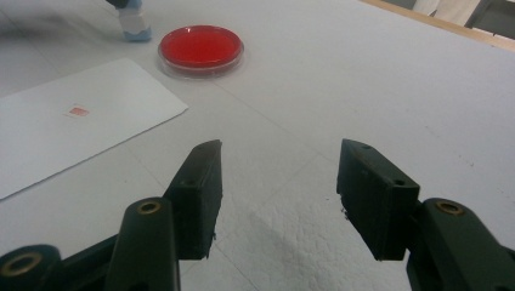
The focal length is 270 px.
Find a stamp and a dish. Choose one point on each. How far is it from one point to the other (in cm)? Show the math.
Stamp: at (134, 23), depth ≈ 25.8 cm
Dish: at (201, 47), depth ≈ 24.6 cm
Difference in the image plane ≈ 7.5 cm
Depth difference = 25.8 - 24.6 = 1.2 cm
Distance = sqrt(difference in the image plane^2 + depth difference^2) = sqrt(7.5^2 + 1.2^2) = 7.6 cm
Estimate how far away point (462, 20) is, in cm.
194.0
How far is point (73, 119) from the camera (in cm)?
19.1
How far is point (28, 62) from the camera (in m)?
0.237
